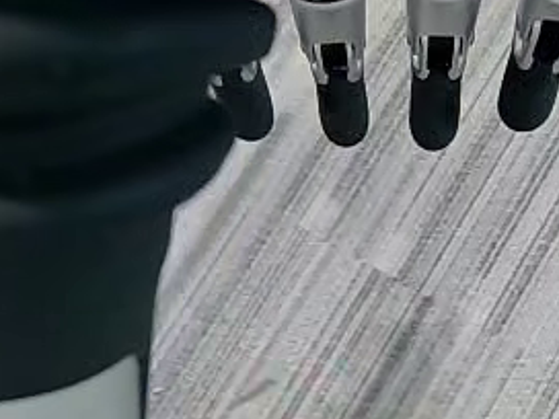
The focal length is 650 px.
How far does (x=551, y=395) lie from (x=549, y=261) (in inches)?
5.32

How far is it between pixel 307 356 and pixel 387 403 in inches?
4.24

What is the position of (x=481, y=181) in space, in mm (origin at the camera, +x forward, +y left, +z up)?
(690, -219, 32)

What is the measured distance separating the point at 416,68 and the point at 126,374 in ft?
0.41

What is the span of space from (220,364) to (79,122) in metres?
0.72

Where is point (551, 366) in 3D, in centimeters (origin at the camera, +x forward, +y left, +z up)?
(58.1, -26.0, -14.9)

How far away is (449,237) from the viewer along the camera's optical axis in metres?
0.68

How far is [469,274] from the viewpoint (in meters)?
0.65

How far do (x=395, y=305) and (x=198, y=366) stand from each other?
24.6 centimetres

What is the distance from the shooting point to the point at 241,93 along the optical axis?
0.541 feet

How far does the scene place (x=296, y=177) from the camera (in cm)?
80.4

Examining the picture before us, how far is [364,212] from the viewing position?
2.429ft

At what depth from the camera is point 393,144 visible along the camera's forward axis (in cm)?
75.9

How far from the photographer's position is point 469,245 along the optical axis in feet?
2.19

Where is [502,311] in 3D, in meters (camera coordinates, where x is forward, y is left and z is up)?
(0.622, -0.223, -0.101)

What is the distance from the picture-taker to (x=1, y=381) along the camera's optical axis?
6.0cm

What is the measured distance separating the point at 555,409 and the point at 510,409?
1.66 inches

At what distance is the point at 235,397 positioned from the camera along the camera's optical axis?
0.72 meters
